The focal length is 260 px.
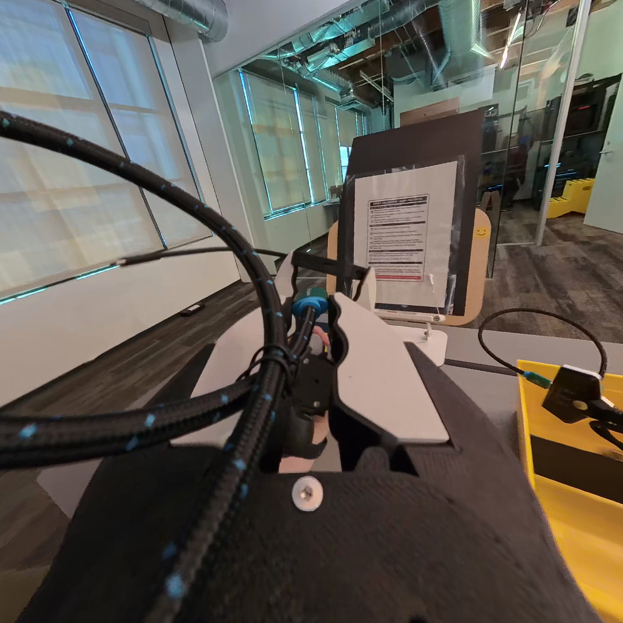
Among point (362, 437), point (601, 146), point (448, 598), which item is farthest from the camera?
point (601, 146)

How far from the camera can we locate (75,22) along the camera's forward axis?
7.287 ft

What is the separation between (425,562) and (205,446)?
0.161 feet

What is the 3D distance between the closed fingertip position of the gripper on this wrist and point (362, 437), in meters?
0.087

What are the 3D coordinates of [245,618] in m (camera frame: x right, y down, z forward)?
(-0.009, 0.044, 0.037)

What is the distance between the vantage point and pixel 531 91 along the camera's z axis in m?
3.740

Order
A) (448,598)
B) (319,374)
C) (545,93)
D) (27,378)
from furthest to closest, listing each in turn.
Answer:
(545,93) → (27,378) → (319,374) → (448,598)

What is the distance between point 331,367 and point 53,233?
300.0 cm

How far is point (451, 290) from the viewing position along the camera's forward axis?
53.4cm

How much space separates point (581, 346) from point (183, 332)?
9.512 feet

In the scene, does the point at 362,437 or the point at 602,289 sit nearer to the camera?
the point at 362,437

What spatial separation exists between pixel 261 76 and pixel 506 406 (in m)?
5.406

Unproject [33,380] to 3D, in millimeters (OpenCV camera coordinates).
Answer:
(-2216, 550, 2084)

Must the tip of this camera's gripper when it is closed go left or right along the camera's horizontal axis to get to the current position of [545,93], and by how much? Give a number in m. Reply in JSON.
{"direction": "right", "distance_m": 3.210}

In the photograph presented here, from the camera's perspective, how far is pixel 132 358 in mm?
2389

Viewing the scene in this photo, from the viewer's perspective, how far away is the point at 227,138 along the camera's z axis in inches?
131.61

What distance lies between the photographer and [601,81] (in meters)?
3.710

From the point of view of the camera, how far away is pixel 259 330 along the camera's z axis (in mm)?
100

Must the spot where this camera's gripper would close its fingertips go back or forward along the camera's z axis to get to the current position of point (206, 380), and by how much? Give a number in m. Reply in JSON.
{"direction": "back", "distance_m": 0.065}

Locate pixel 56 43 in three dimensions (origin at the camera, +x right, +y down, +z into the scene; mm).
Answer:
(-2080, -2186, 2133)

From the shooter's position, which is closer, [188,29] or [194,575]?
[194,575]

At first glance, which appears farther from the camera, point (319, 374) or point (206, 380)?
point (319, 374)

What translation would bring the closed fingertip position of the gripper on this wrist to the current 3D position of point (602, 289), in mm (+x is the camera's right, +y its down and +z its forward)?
(2347, -173, 1965)

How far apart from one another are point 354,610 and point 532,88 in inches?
228.55

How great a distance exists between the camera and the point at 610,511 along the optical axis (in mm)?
330

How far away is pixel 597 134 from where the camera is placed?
3.945 metres

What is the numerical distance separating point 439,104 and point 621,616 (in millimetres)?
3335
